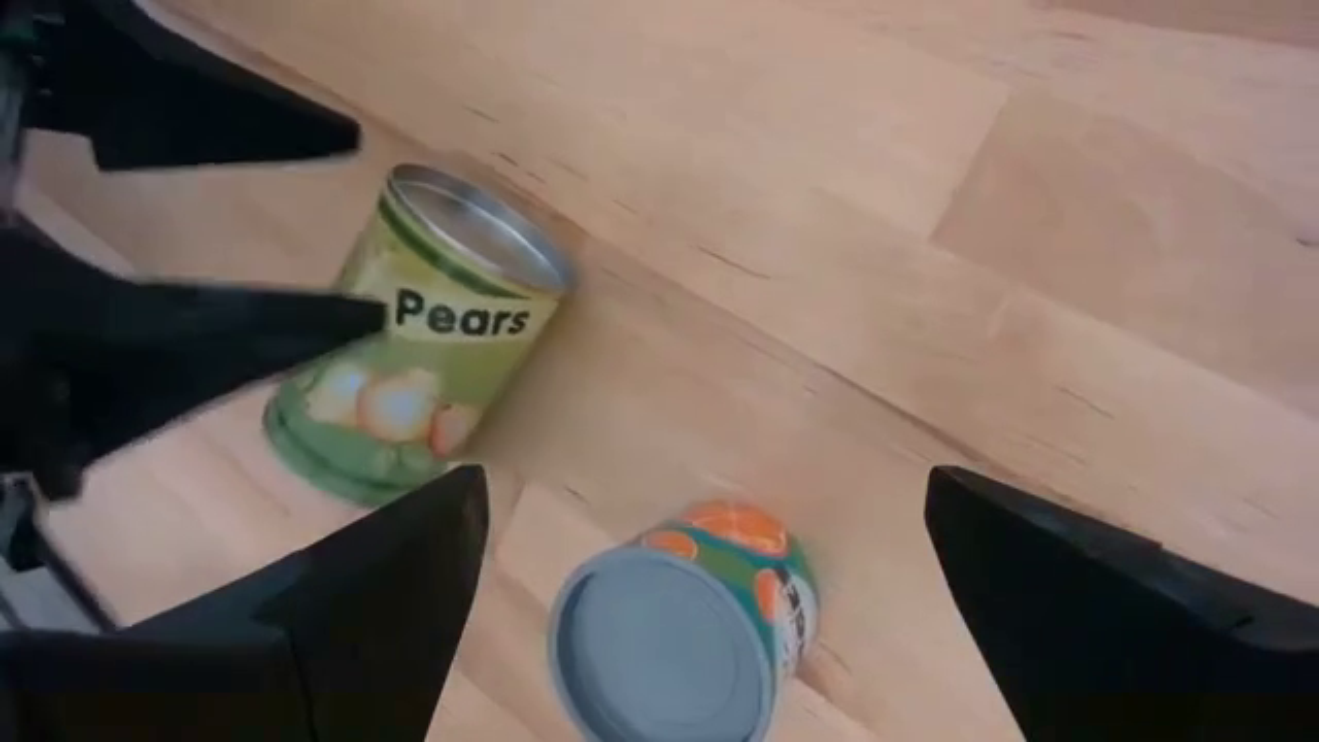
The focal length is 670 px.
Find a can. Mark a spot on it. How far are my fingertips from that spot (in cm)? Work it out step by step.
Where the fingertips would meet: at (719, 491), depth ≈ 10.9 cm
Can: at (374, 415), depth ≈ 20.1 cm
Ahead = object depth - fingertip depth = 20.1 - 10.9 = 9.2 cm
Right of the fingertips ≈ -9.4 cm
Down from the fingertips ≈ -0.7 cm
Total distance = √(ahead² + right² + down²) = √(9.2² + (-9.4)² + (-0.7)²) = 13.2 cm
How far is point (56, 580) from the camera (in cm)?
42.1
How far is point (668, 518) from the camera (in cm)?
23.1
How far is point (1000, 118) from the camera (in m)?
0.183
